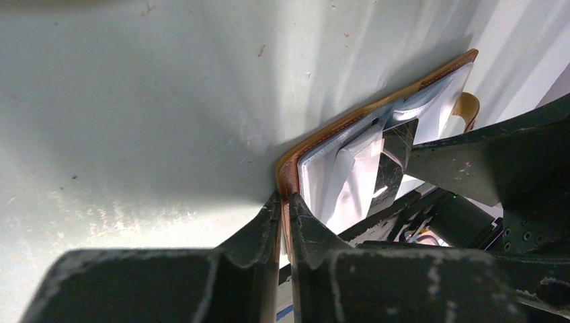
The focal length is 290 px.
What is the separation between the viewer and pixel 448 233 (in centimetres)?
36.5

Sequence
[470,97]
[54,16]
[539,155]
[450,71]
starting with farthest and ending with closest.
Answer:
[470,97] → [450,71] → [539,155] → [54,16]

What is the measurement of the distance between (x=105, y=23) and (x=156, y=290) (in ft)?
0.204

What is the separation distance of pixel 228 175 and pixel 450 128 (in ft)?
0.728

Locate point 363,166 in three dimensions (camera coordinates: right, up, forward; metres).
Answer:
(0.042, -0.003, 0.159)

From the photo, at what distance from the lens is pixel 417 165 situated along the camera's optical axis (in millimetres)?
185

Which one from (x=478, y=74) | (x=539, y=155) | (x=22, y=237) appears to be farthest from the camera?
(x=478, y=74)

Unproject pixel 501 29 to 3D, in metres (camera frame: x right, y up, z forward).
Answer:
(0.155, 0.095, 0.206)

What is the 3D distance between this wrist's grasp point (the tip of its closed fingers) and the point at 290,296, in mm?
140

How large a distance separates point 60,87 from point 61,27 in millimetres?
14

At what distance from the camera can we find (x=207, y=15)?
7.7cm

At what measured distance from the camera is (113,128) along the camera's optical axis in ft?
0.259

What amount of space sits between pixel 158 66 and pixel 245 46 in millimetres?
27

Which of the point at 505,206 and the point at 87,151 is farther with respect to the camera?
the point at 505,206

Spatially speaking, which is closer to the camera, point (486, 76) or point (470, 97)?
point (470, 97)

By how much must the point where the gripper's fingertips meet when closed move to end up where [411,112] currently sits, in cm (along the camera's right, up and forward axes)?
(7.1, 4.7, 1.3)

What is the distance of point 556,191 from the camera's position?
0.479 feet

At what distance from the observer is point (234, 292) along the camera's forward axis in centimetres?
4.5

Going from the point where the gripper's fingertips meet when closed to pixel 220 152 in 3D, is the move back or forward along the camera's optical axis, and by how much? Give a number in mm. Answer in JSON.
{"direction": "back", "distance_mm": 41}

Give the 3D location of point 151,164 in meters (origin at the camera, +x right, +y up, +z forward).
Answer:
(-0.044, -0.001, 0.093)

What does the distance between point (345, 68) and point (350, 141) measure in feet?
0.135

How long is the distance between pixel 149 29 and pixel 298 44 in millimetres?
49

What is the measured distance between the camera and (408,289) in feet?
0.102

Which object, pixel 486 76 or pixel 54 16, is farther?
pixel 486 76

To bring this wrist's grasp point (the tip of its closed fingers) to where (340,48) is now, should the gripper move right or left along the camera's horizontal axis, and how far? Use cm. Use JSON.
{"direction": "right", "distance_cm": 2.3}

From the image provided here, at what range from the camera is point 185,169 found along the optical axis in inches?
4.05

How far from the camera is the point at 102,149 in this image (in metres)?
0.080
